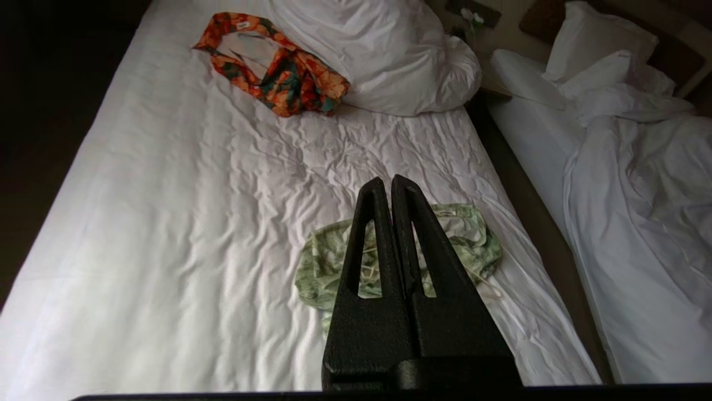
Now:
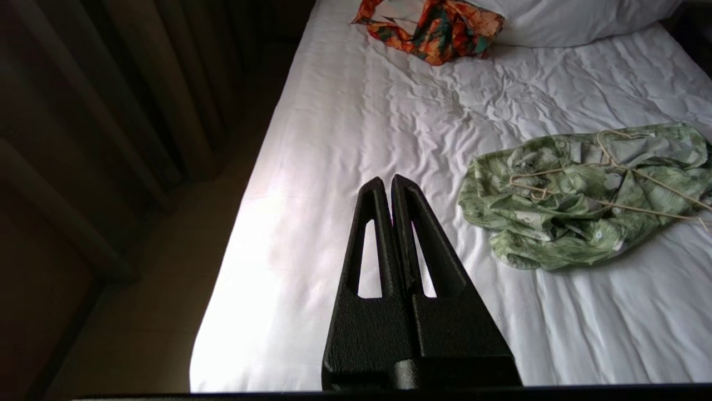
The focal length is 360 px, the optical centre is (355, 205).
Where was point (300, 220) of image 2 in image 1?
[106, 311]
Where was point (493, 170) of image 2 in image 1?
[329, 245]
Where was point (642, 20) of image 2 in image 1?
[452, 103]
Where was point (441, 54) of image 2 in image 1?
[289, 107]
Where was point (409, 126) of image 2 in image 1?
[250, 186]
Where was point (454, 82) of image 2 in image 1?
[299, 139]
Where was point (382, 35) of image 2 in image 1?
[228, 73]
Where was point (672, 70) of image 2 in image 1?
[469, 151]
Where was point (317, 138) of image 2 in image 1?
[139, 196]
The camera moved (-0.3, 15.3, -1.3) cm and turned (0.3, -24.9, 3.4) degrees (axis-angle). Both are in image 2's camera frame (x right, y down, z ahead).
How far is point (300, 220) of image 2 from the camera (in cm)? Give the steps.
In image 1: (106, 311)
Lens distortion: small
With the camera's turn undone = (106, 311) rotated by (-0.3, 24.9, -3.4) degrees = (298, 304)
Shift in y = 304 - 220 = 84 px
Pixels from centre = 304 - 205 = 99 px
Depth = (focal length * move down - pixels from centre * move ahead) / shift = (360 * 15.3 - 99 * (-1.3)) / 84 = (5508 - (-128.7)) / 84 = 5636.7 / 84 = 67.1 cm
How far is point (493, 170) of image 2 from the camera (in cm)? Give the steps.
In image 1: (329, 245)
Lens distortion: small
With the camera's turn undone = (329, 245) rotated by (-0.3, 24.9, -3.4) degrees = (494, 246)
Shift in y = 246 - 170 = 76 px
Pixels from centre = 246 - 205 = 41 px
Depth = (focal length * move down - pixels from centre * move ahead) / shift = (360 * 15.3 - 41 * (-1.3)) / 76 = (5508 - (-53.3)) / 76 = 5561.3 / 76 = 73.2 cm
